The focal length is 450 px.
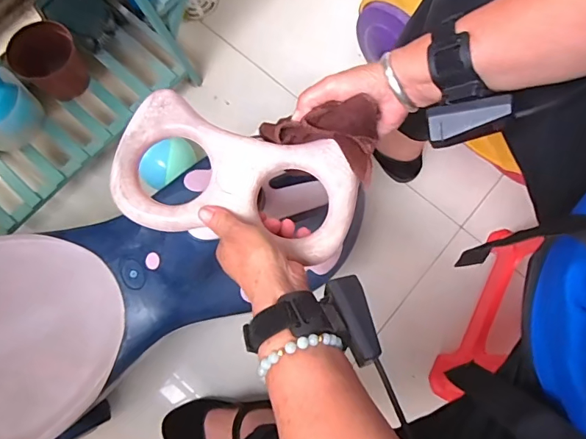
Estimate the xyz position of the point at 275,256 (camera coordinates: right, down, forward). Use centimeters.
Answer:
(-1.4, 2.9, 35.5)

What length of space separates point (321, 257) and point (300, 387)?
141 millimetres

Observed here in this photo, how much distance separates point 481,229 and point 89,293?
65.2 cm

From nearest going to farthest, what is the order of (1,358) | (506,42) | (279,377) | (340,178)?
(279,377)
(506,42)
(340,178)
(1,358)

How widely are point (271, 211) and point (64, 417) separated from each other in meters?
0.347

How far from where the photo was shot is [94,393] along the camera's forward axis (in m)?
0.548

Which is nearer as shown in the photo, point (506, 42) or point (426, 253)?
point (506, 42)

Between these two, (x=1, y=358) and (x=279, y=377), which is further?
(x=1, y=358)

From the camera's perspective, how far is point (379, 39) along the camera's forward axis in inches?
31.10

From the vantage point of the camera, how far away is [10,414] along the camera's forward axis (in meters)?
0.534

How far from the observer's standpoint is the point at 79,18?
762 mm

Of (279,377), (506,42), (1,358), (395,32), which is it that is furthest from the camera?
(395,32)

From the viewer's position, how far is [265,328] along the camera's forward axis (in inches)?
12.91

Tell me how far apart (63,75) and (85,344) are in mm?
442

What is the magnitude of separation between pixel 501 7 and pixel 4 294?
62.4 centimetres

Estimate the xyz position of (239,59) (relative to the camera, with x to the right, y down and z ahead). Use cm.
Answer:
(-10.6, -31.5, 89.3)

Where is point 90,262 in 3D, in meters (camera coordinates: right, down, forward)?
(-0.264, 0.057, 0.591)

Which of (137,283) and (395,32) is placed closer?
(137,283)

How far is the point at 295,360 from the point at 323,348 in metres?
0.024

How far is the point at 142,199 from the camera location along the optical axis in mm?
418

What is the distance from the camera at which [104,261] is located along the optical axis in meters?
0.591

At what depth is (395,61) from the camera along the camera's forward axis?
0.403m

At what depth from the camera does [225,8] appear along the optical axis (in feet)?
3.032
